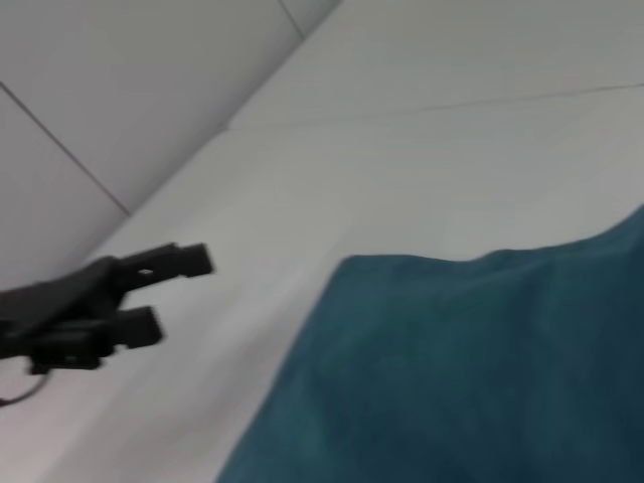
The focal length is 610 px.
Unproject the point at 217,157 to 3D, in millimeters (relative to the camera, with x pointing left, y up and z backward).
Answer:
(144, 114, -799)

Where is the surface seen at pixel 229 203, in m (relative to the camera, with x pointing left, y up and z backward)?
(0.106, 0.044, -0.660)

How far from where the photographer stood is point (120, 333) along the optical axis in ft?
1.093

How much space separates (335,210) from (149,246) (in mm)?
287

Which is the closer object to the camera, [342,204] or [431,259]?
[431,259]

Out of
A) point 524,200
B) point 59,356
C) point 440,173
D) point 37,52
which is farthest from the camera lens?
point 37,52

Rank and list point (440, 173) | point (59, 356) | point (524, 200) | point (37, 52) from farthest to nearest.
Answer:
point (37, 52) → point (440, 173) → point (524, 200) → point (59, 356)

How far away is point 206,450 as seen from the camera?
0.384m

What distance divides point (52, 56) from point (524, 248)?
2.207ft

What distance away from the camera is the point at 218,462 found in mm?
370

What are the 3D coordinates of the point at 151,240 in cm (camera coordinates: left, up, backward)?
(20.6, 0.4, -71.5)

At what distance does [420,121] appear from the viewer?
54.1 cm

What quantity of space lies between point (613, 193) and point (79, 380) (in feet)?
1.512

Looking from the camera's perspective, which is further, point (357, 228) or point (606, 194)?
point (357, 228)

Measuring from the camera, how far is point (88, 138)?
81.9 cm

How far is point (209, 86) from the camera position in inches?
35.76

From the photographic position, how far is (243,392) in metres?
0.404

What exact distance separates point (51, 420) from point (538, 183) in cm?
43.9

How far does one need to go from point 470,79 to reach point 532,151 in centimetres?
15.3

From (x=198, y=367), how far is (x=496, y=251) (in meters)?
0.236

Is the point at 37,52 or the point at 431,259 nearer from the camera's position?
the point at 431,259

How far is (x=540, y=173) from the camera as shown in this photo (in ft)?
1.284

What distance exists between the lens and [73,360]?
1.077 ft
